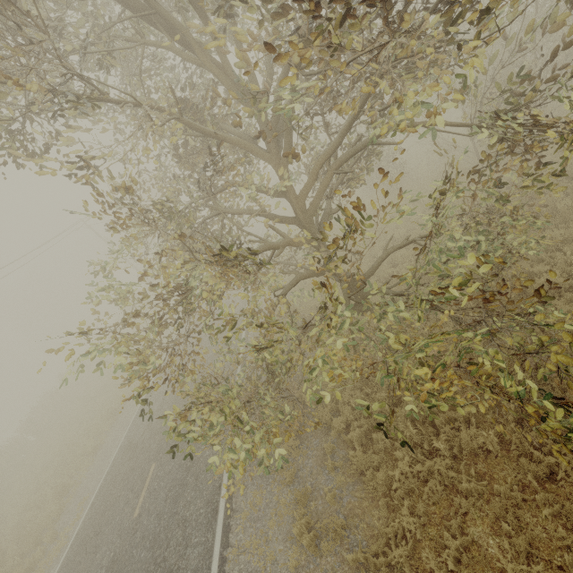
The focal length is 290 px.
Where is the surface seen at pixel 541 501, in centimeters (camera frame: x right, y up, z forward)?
(409, -346, 461)

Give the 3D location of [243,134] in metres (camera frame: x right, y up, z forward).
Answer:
(-1.00, 3.49, 6.58)

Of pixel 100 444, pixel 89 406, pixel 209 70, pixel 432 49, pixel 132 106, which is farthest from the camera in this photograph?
pixel 89 406

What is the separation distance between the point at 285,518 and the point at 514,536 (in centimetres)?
446

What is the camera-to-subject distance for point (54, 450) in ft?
59.6

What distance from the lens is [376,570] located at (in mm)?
5102

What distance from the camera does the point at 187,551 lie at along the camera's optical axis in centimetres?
725

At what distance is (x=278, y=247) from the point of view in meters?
6.14

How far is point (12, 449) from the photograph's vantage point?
2120 centimetres

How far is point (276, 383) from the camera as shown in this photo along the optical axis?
287 inches

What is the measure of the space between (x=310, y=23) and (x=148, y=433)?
15.0 meters

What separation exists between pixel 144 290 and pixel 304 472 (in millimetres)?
5956

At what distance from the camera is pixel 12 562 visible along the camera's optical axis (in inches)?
449

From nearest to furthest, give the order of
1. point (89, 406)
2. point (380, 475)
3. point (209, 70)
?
1. point (209, 70)
2. point (380, 475)
3. point (89, 406)

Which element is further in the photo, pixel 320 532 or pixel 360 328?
pixel 320 532

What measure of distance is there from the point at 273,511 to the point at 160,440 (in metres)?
6.83

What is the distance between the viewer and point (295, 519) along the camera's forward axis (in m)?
6.50

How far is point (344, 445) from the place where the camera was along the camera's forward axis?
729 cm

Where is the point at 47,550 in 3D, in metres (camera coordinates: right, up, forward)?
(-9.31, -10.25, 11.14)

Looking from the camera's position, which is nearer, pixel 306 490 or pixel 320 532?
pixel 320 532
